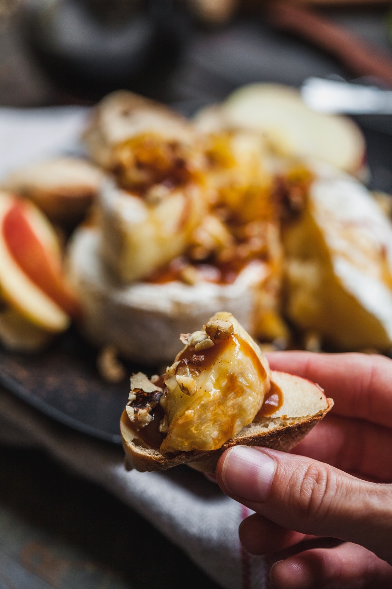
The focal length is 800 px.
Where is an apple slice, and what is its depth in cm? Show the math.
Location: (289, 125)
Endpoints: (207, 107), (364, 151)
Size in pixels = sqrt((364 - 207)^2 + (151 - 107)^2) = 163 px
Actual size ≈ 7.5 cm
Distance = focal length * actual size / size in pixels = 800 * 7.5 / 163 = 36.8 cm
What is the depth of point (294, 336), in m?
0.281
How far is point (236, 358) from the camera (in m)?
0.158
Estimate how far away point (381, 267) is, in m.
0.266
